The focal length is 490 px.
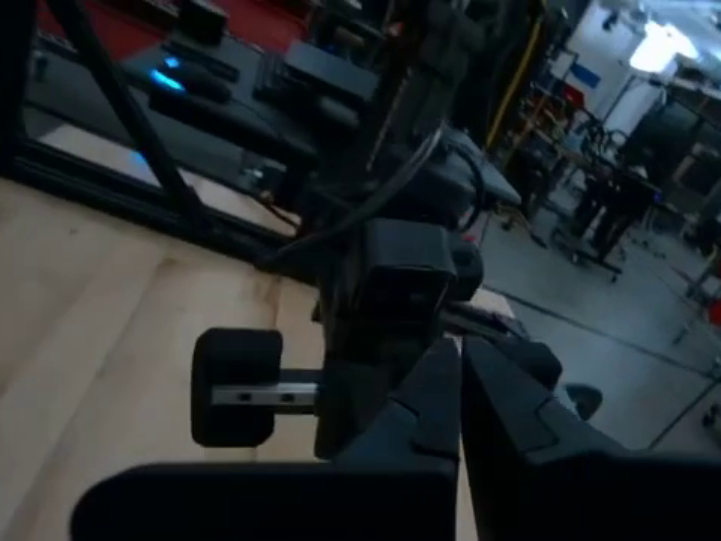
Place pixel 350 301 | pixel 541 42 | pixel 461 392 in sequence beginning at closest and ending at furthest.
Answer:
pixel 461 392 → pixel 350 301 → pixel 541 42

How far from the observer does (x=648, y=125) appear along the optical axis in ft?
13.913

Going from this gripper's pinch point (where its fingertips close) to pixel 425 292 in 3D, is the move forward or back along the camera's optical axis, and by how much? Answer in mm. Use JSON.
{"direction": "forward", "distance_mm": 133}

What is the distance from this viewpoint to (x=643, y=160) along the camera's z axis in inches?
164.33

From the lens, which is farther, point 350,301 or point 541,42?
point 541,42

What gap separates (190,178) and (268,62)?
582 millimetres

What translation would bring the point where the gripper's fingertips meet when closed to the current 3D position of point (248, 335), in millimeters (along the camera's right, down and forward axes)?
(-72, 12, 126)

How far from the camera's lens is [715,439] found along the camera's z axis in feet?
8.735

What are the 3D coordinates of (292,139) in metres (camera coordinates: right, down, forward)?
(-0.117, -0.228, 0.861)

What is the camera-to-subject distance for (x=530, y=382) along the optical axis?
77 millimetres

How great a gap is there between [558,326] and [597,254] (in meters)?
1.730

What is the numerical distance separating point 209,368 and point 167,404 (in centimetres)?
20.8

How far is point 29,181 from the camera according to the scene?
21.87 inches

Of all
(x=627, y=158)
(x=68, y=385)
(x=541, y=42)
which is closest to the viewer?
(x=68, y=385)

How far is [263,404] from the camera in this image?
24.5 centimetres

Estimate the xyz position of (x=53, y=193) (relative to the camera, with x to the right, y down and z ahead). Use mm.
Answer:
(-336, -85, 562)

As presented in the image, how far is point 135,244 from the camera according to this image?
1.827 feet

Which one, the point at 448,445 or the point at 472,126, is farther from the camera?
the point at 472,126

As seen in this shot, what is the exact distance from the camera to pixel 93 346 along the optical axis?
1.388 ft

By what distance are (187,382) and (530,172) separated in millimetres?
4440

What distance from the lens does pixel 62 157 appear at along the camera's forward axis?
23.29 inches

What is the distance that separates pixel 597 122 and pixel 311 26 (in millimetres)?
3259

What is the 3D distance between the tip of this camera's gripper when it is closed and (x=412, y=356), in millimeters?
146

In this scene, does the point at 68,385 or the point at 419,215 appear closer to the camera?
the point at 419,215

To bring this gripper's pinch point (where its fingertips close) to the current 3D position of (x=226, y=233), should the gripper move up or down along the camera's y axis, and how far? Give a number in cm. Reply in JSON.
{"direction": "up", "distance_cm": 6.4}

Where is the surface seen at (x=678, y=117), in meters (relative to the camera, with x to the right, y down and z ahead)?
(2.925, -1.407, 4.232)

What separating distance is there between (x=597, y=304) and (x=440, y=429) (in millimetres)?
4078
